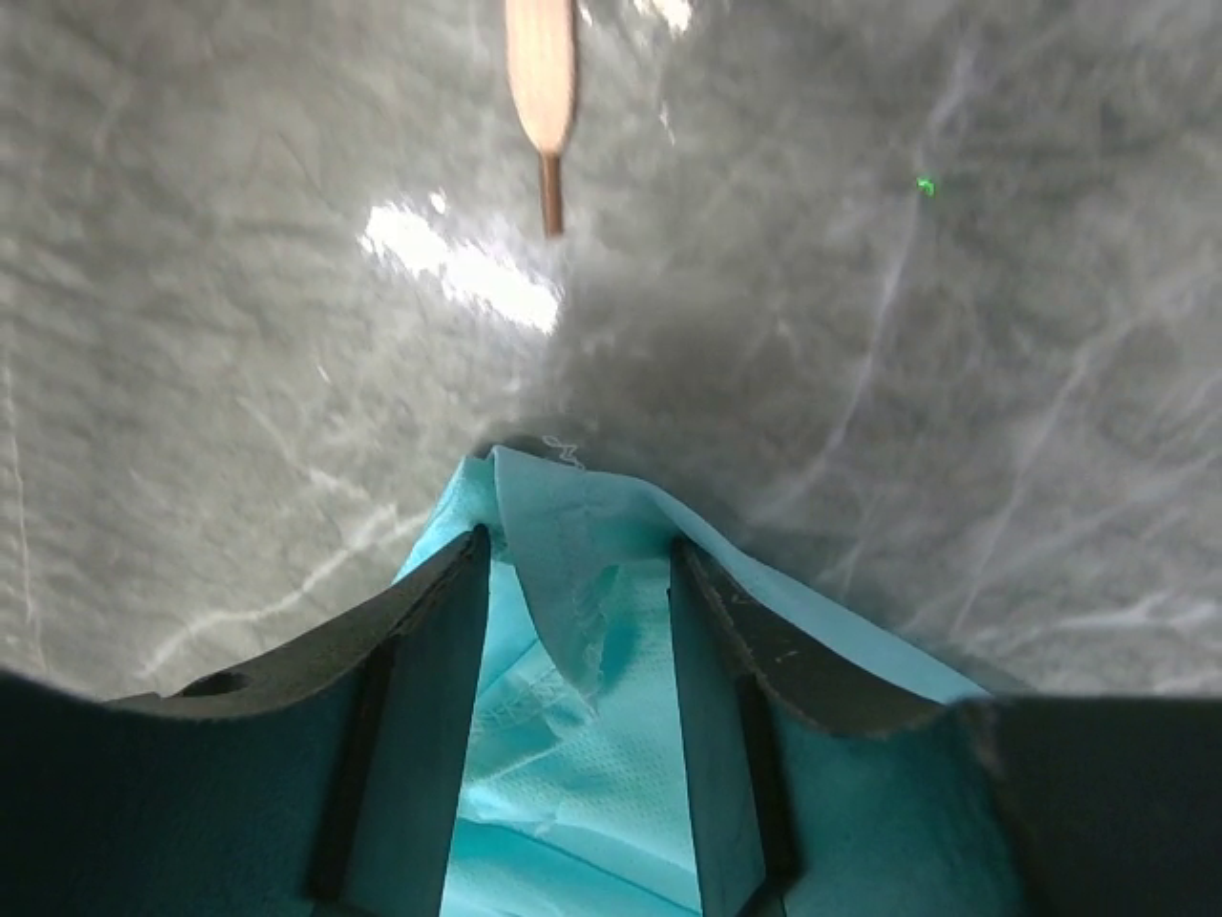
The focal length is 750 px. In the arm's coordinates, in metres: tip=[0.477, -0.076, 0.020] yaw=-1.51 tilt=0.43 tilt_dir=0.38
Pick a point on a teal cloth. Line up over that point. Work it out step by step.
Teal cloth: at (596, 669)
Going straight down, the gripper lands at: (582, 542)
Gap right in the picture ≈ 0.003 m
Gap up in the picture ≈ -0.035 m
Picture right, in the arm's axes = (cos(yaw), sin(yaw)) = (cos(-1.51), sin(-1.51)) = (0.061, -0.998)
Picture up, in the arm's axes = (-sin(yaw), cos(yaw)) = (0.998, 0.061)
Move = gap right × picture right + gap up × picture up = 0.003 × (0.061, -0.998) + (-0.035) × (0.998, 0.061) = (-0.035, -0.005) m
New position = tip + move = (0.477, -0.076) + (-0.035, -0.005) = (0.442, -0.081) m
Length of the move = √((-0.035)² + (-0.005)²) = 0.035 m
Lined up before moving (within 0.02 m)? 0.035 ≥ 0.02, so no
